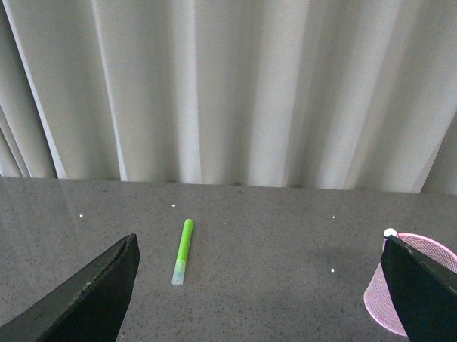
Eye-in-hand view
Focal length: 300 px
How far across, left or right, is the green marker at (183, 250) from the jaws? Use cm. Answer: 8.2 cm left
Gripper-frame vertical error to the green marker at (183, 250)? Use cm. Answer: 25.5 cm down
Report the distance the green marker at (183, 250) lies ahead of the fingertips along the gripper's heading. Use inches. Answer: 10.9 in
